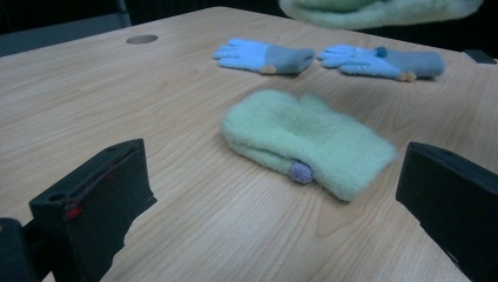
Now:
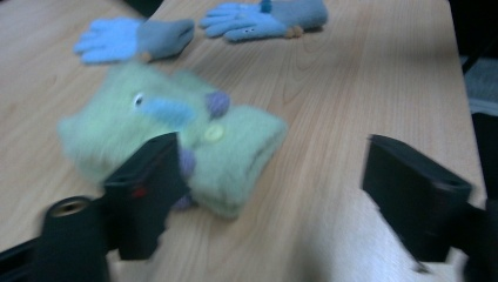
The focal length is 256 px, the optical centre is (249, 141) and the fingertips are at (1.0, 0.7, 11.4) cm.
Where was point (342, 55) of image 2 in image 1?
[456, 104]
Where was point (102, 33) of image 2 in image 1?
[237, 48]
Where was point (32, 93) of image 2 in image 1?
[179, 77]
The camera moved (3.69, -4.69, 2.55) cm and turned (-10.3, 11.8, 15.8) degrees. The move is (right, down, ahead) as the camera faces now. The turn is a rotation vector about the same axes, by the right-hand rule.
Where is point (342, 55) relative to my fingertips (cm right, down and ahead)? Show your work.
In image 1: (456, 104)
Lens distortion: small
Without the rotation = (456, 104) rotated by (10.3, -11.8, -15.8) degrees = (368, 18)
Shift in y = 18 - 55 = -37 px
Pixels from centre = 18 - 141 = -123 px
Depth = (focal length * move down - pixels from centre * move ahead) / shift = (256 * (-4.69) - (-123) * 2.55) / (-37) = (-1200.64 - (-313.65)) / (-37) = -886.99 / (-37) = 24.0 cm
Right of the camera = (x - centre x) * depth / focal length = (342 - 249) * 24.0 / 256 = 8.7 cm
Down from the camera = (y - centre y) * depth / focal length = (55 - 141) * 24.0 / 256 = -8.1 cm
From the fingertips = (right, down, depth) - fingertips = (8.7, -8.1, 24.0) - (1.0, 0.7, 11.4) = (7.7, -8.8, 12.6) cm
Between the fingers? no
